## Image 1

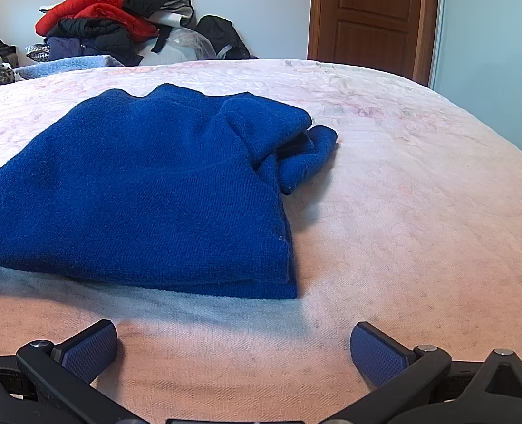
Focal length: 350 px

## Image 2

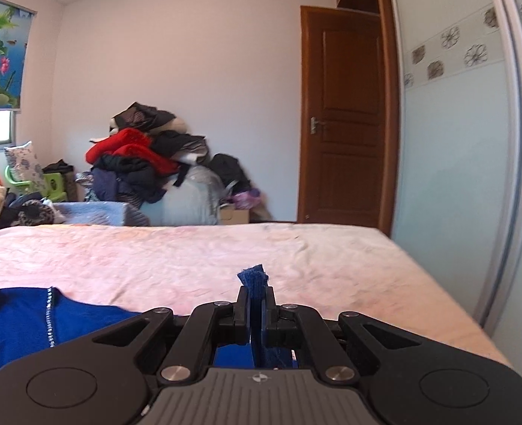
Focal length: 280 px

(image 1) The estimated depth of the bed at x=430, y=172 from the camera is 293mm.
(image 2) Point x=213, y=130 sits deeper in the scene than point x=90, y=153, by 508mm.
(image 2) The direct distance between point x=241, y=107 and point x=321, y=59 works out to 820mm.
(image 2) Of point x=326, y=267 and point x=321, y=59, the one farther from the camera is point x=321, y=59.
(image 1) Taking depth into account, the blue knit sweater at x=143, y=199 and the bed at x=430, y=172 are 247mm apart.
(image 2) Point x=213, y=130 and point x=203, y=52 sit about 742mm from each other.
